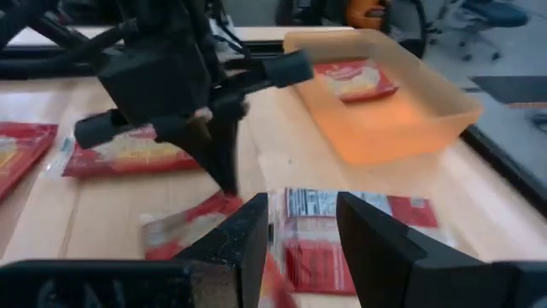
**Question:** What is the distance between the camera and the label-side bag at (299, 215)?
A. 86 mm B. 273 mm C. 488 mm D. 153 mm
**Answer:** B. 273 mm

